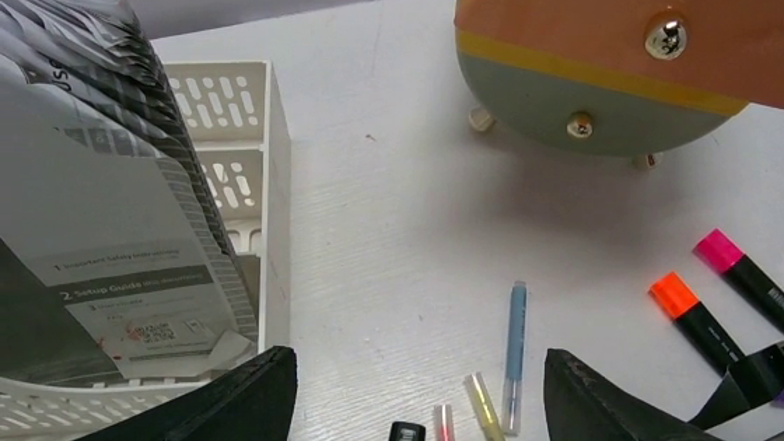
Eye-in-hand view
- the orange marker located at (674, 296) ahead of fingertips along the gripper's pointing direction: 20 cm
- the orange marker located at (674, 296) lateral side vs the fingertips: right
